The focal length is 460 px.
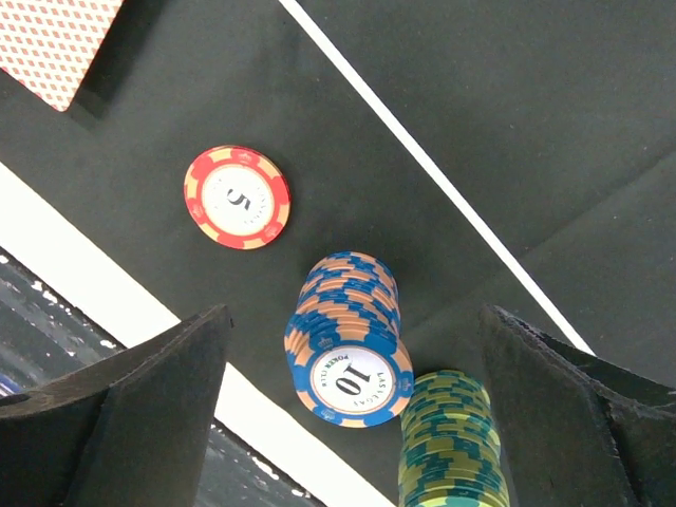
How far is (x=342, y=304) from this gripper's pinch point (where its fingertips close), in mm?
13

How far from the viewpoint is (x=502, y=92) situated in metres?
0.158

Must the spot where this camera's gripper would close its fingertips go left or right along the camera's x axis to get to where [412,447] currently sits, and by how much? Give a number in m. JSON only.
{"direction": "right", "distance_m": 0.025}

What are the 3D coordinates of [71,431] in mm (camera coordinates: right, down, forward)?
(-39, 26, 67)

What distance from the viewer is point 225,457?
0.243 m

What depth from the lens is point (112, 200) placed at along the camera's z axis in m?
0.194

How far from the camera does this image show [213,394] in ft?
0.434

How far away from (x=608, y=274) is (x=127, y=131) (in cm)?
19.8

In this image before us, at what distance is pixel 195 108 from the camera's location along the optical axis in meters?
0.174

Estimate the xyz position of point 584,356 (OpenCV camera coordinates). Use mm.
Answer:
(55, 23, 99)

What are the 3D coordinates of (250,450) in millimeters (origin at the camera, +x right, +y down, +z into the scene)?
(-46, 104, 241)

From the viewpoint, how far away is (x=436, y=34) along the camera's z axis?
0.504ft

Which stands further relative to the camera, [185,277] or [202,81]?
[185,277]

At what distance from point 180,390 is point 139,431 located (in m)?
0.019

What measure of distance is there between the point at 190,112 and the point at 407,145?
0.082 metres

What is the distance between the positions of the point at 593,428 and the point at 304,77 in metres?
0.140

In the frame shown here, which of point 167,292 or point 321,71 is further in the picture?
point 167,292

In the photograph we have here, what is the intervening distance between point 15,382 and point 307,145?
0.625 ft

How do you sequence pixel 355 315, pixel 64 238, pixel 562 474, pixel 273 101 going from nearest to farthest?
1. pixel 562 474
2. pixel 355 315
3. pixel 273 101
4. pixel 64 238

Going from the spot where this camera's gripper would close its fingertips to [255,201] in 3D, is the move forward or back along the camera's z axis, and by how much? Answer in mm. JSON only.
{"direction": "forward", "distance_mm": 27}

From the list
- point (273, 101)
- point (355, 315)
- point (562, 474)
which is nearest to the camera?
point (562, 474)

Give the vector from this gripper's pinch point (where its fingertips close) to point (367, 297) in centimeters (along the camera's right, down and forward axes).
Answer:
(0.6, -1.3, 1.2)

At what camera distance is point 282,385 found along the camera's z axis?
0.726 ft

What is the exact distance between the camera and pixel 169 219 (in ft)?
0.636

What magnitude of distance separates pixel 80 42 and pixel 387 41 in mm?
100

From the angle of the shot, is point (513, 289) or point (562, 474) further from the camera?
point (513, 289)

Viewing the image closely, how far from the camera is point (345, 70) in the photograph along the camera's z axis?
0.162 meters
